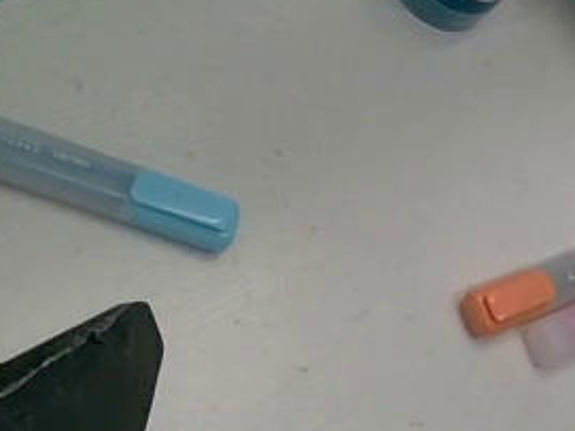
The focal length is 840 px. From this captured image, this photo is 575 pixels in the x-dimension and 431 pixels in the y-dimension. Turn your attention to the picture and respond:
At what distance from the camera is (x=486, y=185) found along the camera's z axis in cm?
42.2

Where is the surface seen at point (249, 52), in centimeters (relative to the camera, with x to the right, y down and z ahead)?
(-1.7, -7.7, 40.0)

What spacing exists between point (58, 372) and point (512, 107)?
376mm

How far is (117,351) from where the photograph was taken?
0.448 feet

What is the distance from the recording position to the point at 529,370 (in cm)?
39.1

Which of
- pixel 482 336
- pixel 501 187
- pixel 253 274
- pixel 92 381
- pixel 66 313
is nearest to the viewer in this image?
pixel 92 381

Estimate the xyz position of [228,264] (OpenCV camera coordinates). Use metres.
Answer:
(-0.024, 0.021, 0.357)

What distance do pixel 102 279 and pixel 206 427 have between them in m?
0.070

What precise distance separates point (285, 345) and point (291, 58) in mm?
141

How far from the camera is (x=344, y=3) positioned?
432mm

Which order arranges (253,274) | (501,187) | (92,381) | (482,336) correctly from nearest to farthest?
(92,381) < (253,274) < (482,336) < (501,187)

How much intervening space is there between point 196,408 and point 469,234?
0.161m

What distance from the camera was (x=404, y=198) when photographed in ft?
1.316

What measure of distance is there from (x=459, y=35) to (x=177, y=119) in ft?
0.568

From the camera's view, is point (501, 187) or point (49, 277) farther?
point (501, 187)

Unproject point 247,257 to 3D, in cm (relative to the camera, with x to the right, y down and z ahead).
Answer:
(-1.6, 1.8, 36.1)

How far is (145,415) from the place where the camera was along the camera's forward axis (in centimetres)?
15.0

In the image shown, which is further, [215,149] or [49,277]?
[215,149]

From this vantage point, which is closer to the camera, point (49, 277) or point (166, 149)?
point (49, 277)

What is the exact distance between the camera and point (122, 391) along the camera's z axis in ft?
0.454

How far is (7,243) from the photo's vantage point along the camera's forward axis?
1.081 feet

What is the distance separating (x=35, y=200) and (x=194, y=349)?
8.4 centimetres

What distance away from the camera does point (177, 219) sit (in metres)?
0.341
